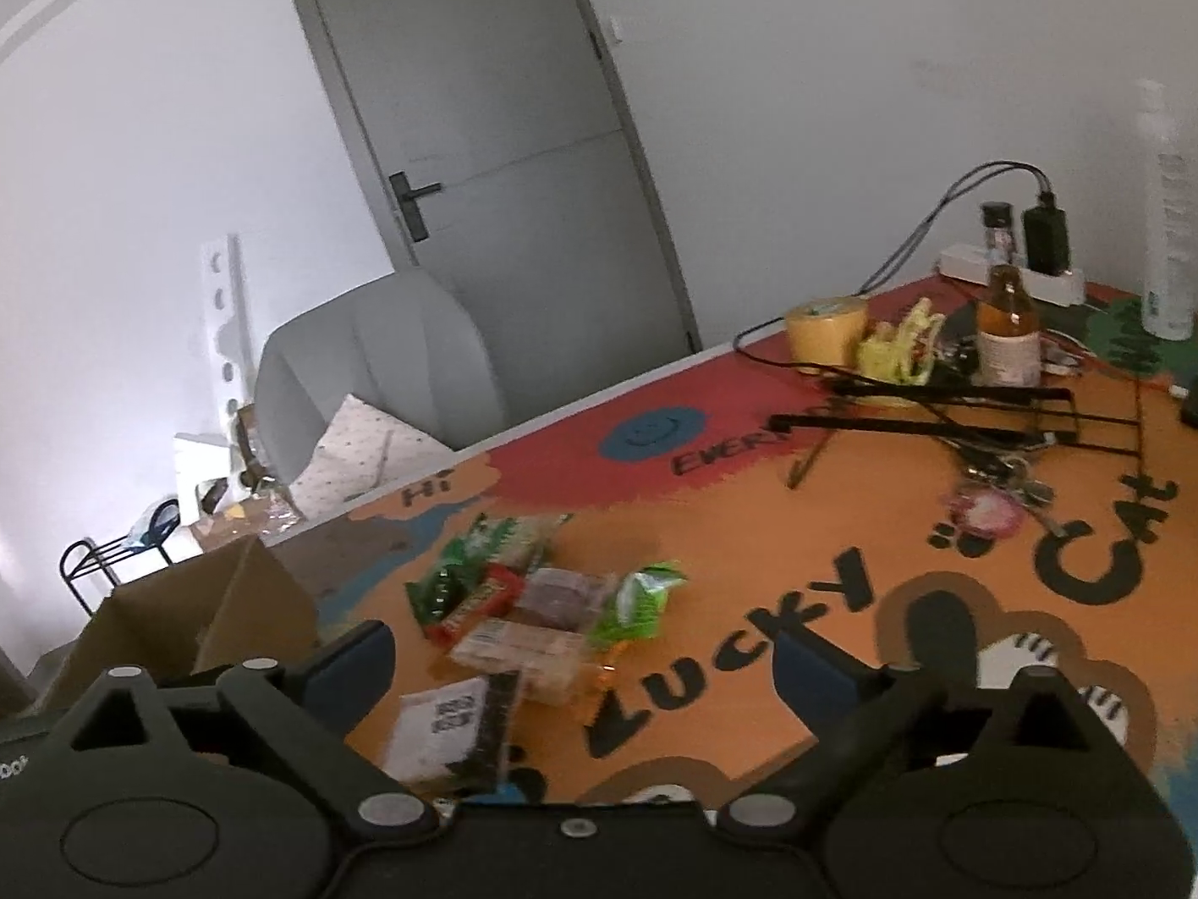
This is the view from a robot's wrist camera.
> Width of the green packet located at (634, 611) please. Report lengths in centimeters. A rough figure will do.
3 cm
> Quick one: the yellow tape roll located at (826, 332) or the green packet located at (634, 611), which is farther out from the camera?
the yellow tape roll
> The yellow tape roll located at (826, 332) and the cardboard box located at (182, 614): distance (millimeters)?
563 mm
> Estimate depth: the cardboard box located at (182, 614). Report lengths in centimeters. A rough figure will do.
39 cm
